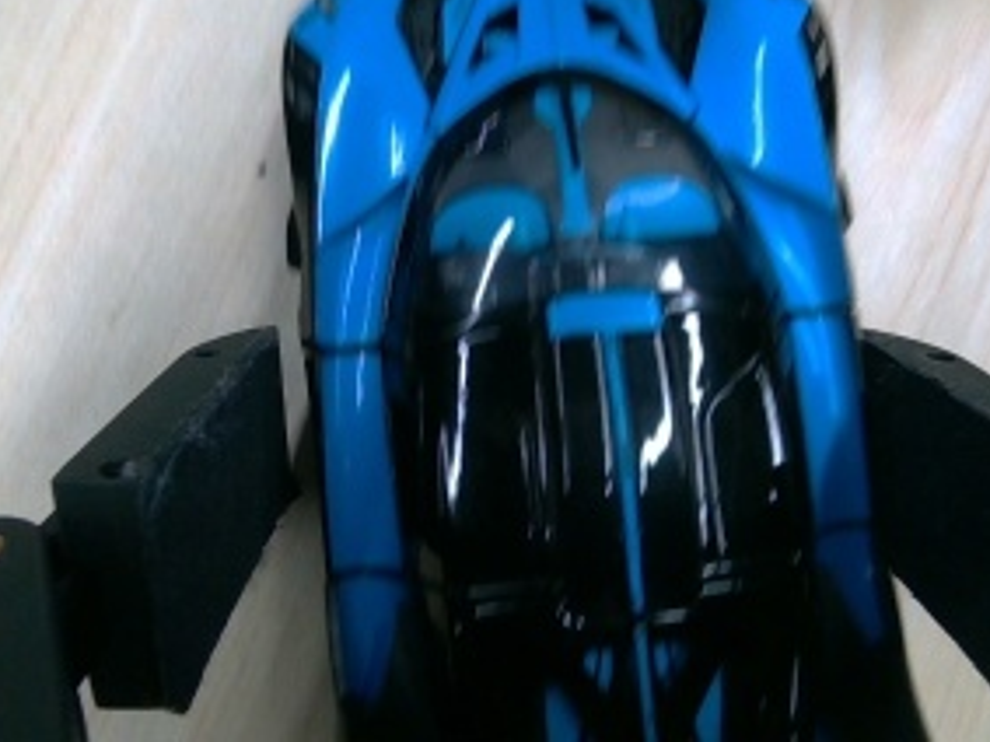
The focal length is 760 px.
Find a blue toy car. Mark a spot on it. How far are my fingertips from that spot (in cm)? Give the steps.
Where the fingertips would meet: pixel (558, 372), depth: about 11.4 cm
Blue toy car: pixel (610, 579), depth: about 6.8 cm
Forward = object depth - fingertip depth = 6.8 - 11.4 = -4.6 cm
Right of the fingertips: about 0.1 cm
Down from the fingertips: about 1.6 cm
Straight-line distance = sqrt(forward^2 + right^2 + down^2) = sqrt((-4.6)^2 + 0.1^2 + 1.6^2) = 4.9 cm
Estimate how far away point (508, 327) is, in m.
0.07
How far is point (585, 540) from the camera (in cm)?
6.8
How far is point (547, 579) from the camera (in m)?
0.07
